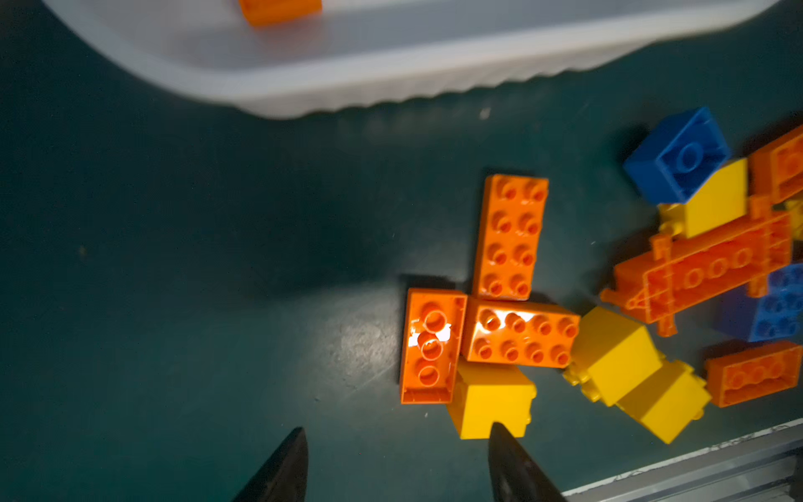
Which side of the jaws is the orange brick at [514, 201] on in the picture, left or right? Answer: Right
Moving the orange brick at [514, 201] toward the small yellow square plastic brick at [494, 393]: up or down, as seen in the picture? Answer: Down
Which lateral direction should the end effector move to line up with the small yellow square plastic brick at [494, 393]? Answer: Right
